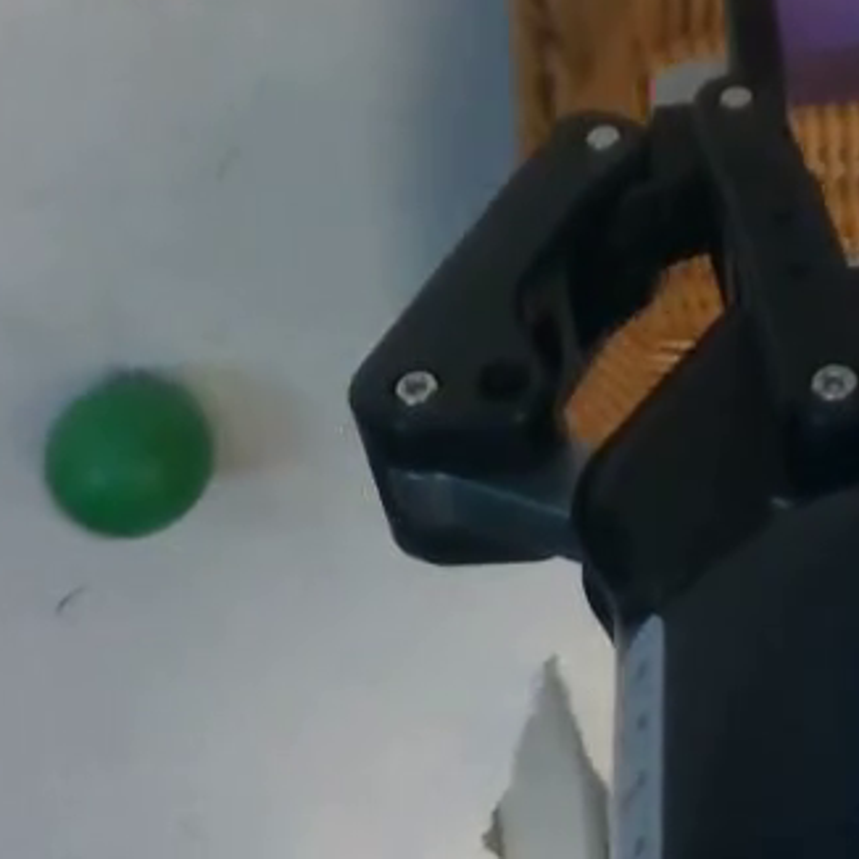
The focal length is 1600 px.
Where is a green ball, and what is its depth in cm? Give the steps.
Position in the image: (127, 462)
Opposite edges: (88, 394), (173, 521)
Apparent size = √((173 − 88)² + (521 − 394)²) = 153 px
Real size ≈ 4.1 cm
Depth = focal length × real size ÷ apparent size = 1600 × 4.1 ÷ 153 = 42.9 cm
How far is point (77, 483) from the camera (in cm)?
42.7
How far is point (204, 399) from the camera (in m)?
0.46
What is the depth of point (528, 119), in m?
0.34
